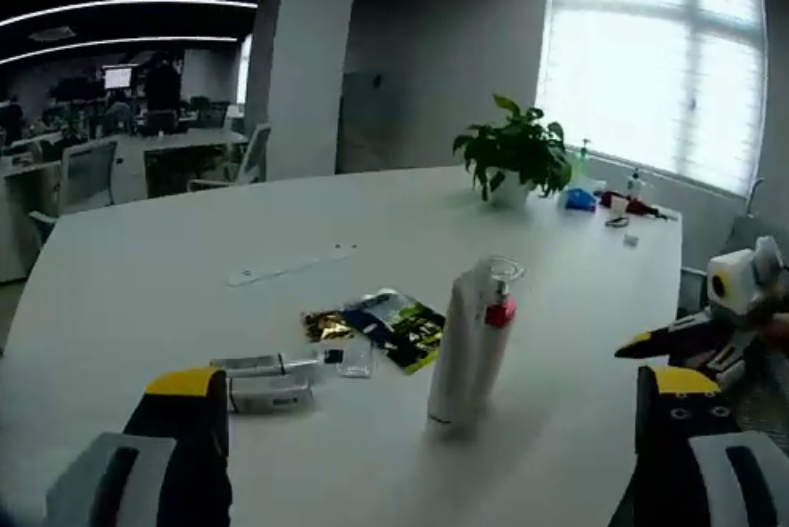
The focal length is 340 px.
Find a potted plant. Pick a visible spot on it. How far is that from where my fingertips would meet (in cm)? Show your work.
Where the fingertips would meet: at (427, 347), depth: about 12.4 cm
Potted plant: at (517, 157), depth: about 99.7 cm
Forward = object depth - fingertip depth = 99.7 - 12.4 = 87.3 cm
Right of the fingertips: about 25.8 cm
Down from the fingertips: about -23.0 cm
Total distance = sqrt(forward^2 + right^2 + down^2) = sqrt(87.3^2 + 25.8^2 + (-23.0)^2) = 93.9 cm
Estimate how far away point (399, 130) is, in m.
3.504
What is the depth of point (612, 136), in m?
2.187
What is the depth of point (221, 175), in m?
2.809
